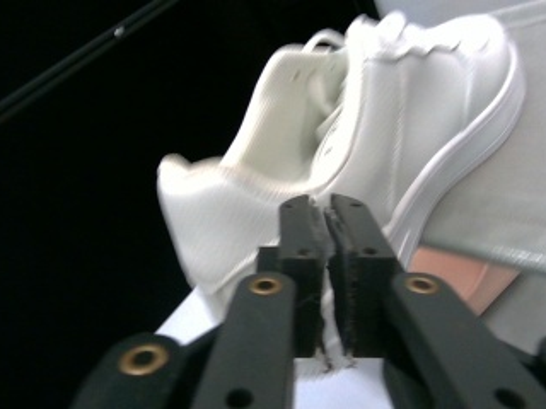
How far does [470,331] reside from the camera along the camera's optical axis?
0.183 ft

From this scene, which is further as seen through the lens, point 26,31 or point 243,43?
point 243,43

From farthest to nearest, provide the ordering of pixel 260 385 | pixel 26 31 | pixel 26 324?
pixel 26 324
pixel 26 31
pixel 260 385

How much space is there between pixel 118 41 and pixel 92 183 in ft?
1.350

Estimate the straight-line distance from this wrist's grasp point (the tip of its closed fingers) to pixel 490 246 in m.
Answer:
0.101

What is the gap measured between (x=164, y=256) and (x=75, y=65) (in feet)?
2.013

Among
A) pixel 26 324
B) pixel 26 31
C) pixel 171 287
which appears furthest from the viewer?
pixel 171 287

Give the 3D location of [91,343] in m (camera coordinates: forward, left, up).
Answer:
(1.135, 0.546, -0.419)

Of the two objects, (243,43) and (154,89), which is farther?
(243,43)

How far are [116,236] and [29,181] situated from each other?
0.891ft

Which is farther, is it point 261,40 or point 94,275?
point 261,40

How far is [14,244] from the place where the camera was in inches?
39.02

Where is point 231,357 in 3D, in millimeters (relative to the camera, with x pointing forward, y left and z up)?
(54, 6, -22)

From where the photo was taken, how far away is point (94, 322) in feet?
3.719

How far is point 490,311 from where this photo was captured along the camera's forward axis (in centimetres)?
32.5

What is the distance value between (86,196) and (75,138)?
164mm

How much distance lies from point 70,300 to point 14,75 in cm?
62.1

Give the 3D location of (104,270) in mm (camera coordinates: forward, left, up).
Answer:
(1132, 504, -198)

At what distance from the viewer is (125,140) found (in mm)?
1119

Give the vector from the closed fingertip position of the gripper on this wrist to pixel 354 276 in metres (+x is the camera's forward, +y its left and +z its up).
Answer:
(-0.036, -0.003, -0.009)

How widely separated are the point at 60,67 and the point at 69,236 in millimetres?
458

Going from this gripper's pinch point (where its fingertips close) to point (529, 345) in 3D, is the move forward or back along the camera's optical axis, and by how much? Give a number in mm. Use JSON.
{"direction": "forward", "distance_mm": 177}

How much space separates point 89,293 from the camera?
111.6 cm

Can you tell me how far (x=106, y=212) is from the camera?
1116mm

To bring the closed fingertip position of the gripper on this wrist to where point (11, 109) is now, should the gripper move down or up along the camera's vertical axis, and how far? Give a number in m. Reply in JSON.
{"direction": "up", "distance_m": 0.243}

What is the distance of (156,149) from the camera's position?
1.176 m

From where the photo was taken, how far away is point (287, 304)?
6.5 cm
